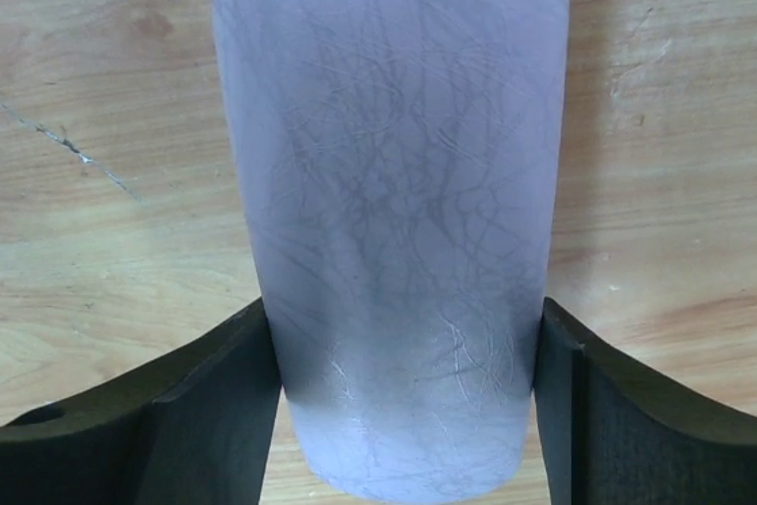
Question: Am I, at my fingertips, closer than 4.3 centimetres to the case at 392,159? (Y/N)
Answer: N.

